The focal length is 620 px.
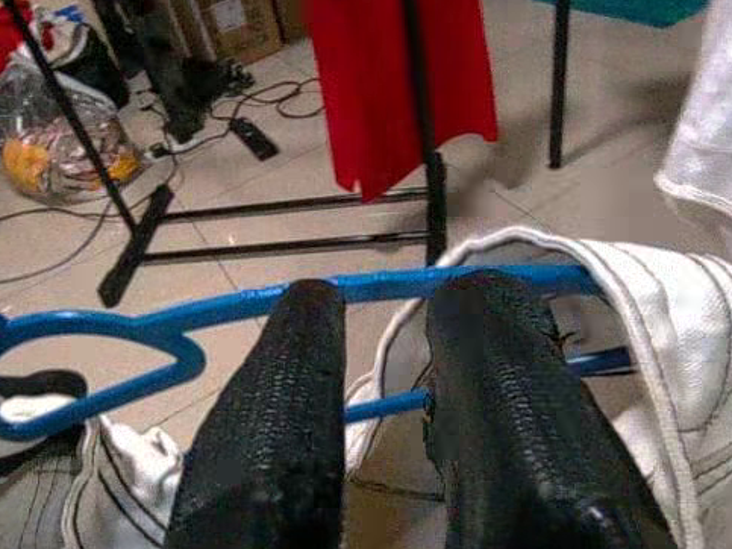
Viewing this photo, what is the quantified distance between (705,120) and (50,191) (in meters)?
1.44

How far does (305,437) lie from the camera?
2.49 inches

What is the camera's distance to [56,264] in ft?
4.29

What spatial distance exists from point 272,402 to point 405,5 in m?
0.88

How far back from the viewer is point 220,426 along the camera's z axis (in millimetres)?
65

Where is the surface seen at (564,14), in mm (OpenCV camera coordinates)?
(330, -433, 1009)

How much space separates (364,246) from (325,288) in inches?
41.82

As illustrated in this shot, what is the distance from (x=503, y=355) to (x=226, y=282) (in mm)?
1124

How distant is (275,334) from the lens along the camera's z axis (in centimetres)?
7.9

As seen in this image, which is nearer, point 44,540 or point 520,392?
point 520,392

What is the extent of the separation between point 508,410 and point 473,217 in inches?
44.44

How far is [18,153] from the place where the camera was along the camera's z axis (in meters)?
1.46

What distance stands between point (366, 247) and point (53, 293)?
2.135ft

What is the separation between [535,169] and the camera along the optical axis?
1.23 m

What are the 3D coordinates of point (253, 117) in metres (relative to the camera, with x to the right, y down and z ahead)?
(-0.300, -0.419, 1.604)

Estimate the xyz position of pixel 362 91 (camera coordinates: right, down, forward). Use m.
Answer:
(-0.005, -0.259, 0.856)

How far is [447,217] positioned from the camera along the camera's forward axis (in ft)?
3.90

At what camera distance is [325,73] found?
2.808ft

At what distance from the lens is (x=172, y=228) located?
1325 millimetres
